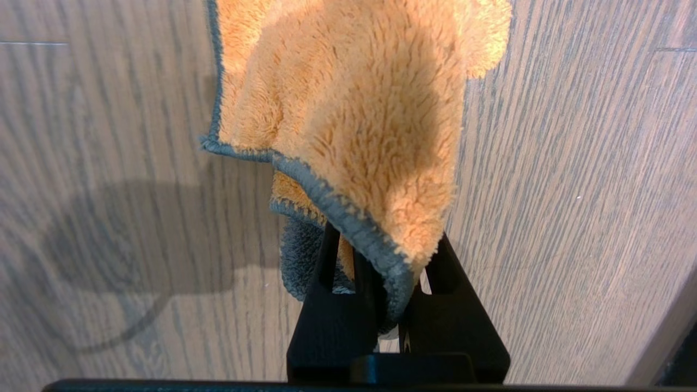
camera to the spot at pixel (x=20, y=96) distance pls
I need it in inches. 5.6
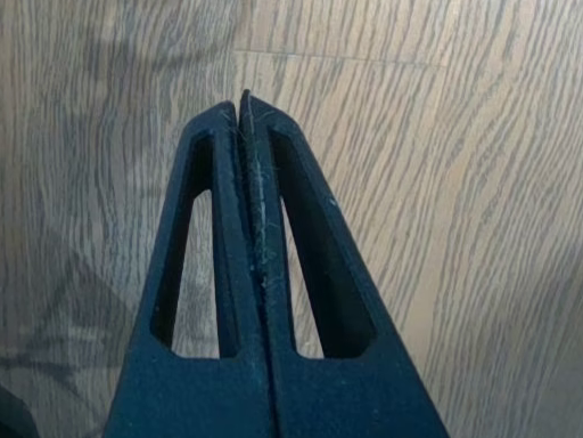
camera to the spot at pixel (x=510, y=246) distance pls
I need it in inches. 20.0
